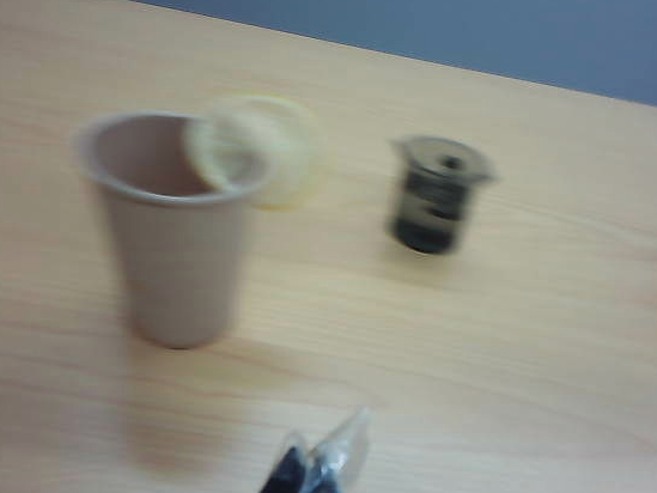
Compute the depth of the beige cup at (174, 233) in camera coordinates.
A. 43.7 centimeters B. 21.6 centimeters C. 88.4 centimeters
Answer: B
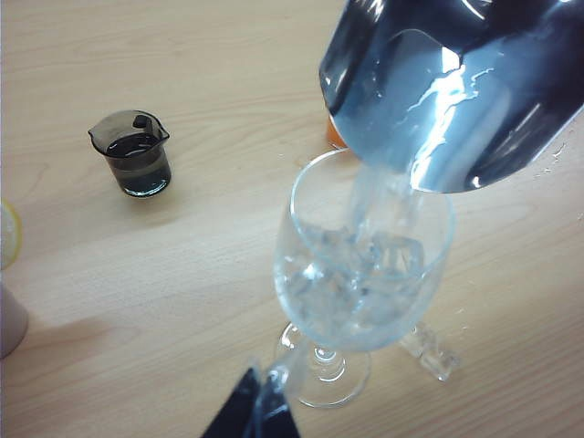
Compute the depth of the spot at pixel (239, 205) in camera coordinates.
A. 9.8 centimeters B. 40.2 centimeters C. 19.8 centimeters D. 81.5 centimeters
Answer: B
